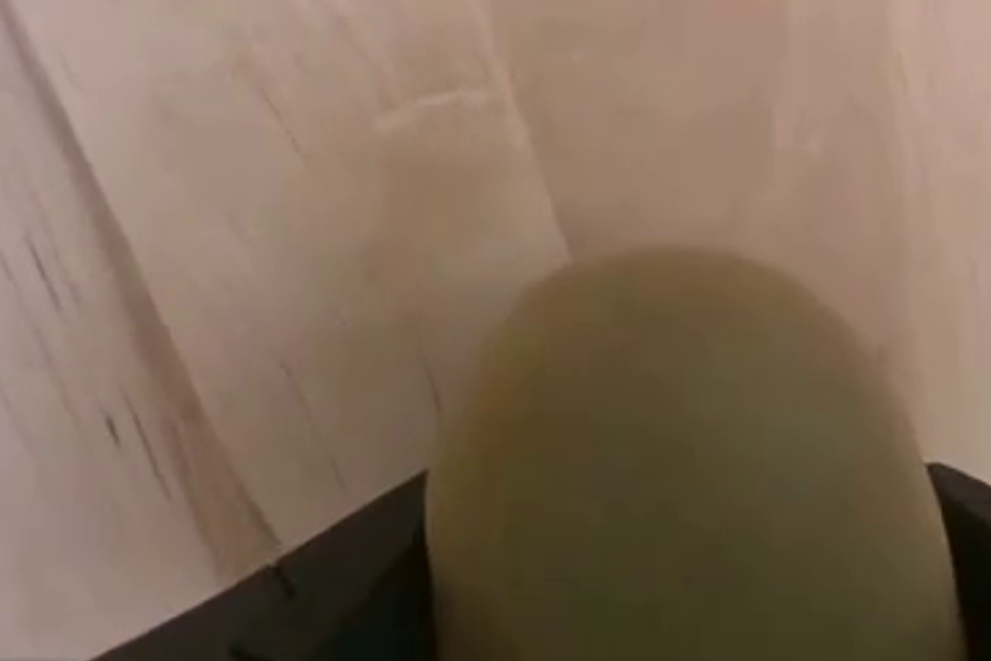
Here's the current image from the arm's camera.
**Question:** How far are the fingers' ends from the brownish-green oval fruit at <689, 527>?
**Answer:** 36 mm

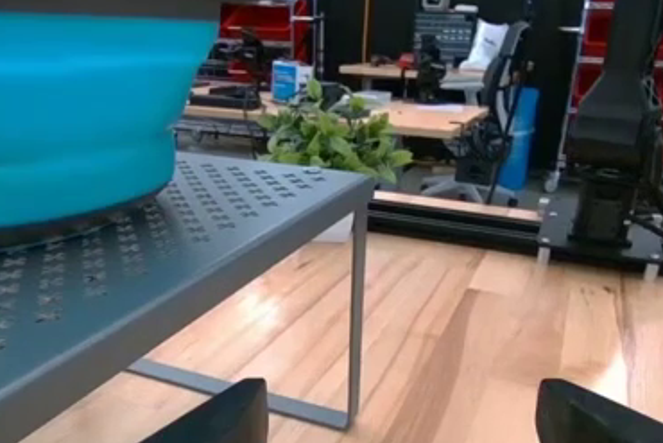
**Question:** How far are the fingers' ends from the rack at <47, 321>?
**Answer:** 92 mm

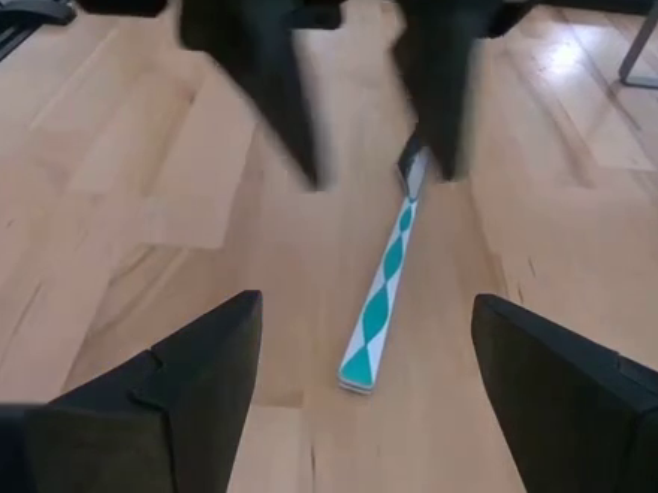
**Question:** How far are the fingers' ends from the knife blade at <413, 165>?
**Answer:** 211 mm

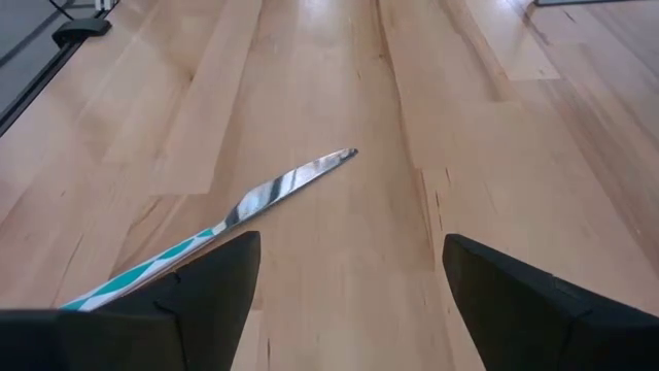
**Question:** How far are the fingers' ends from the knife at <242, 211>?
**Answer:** 122 mm

